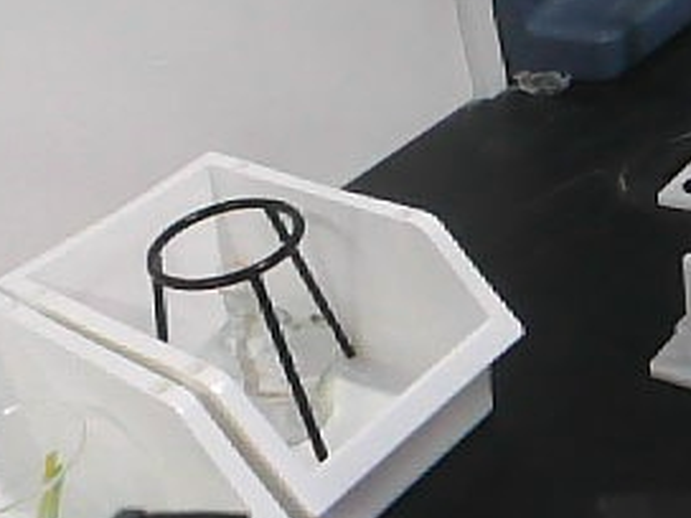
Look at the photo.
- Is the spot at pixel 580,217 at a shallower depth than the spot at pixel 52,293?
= No
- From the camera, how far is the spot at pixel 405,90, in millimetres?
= 959
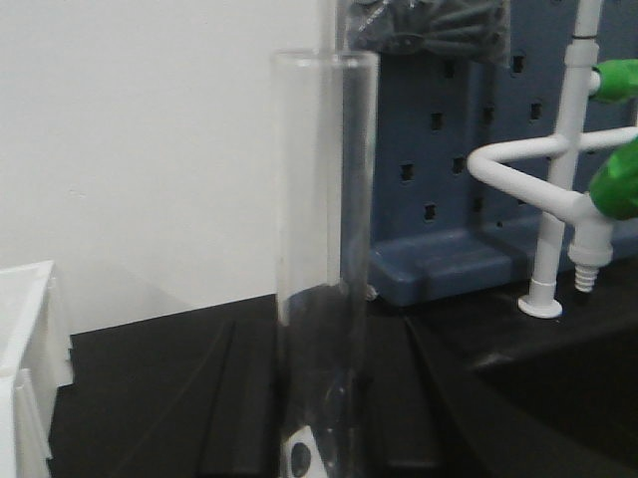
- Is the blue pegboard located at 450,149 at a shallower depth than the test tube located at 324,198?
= No
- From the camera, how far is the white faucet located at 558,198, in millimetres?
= 327
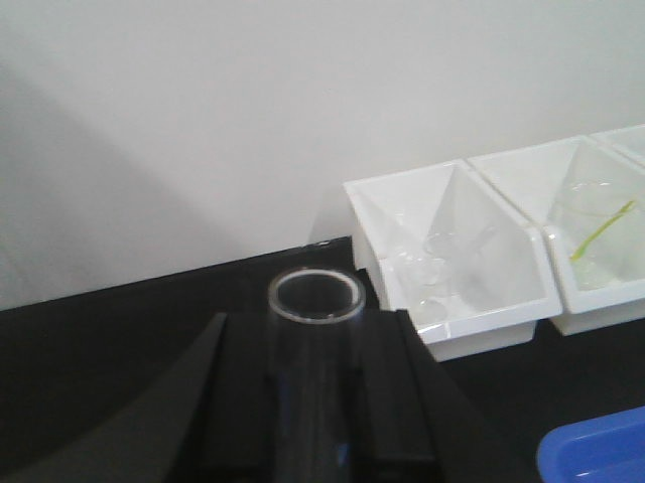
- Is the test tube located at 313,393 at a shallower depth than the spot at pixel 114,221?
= Yes
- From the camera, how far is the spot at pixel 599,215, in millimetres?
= 512
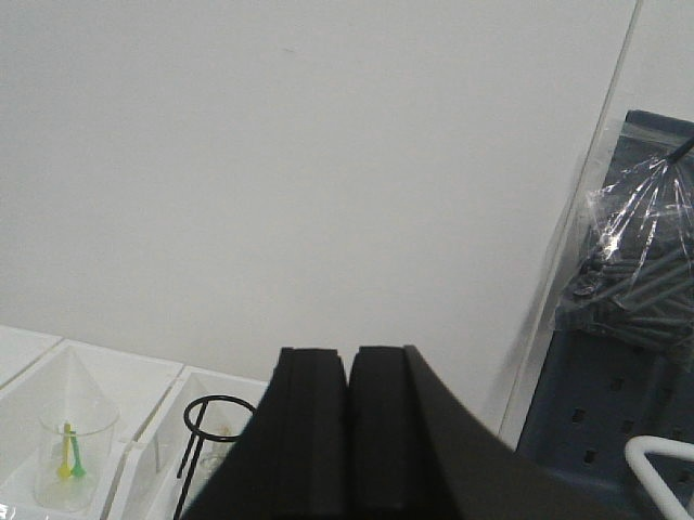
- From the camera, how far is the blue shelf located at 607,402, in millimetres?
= 732
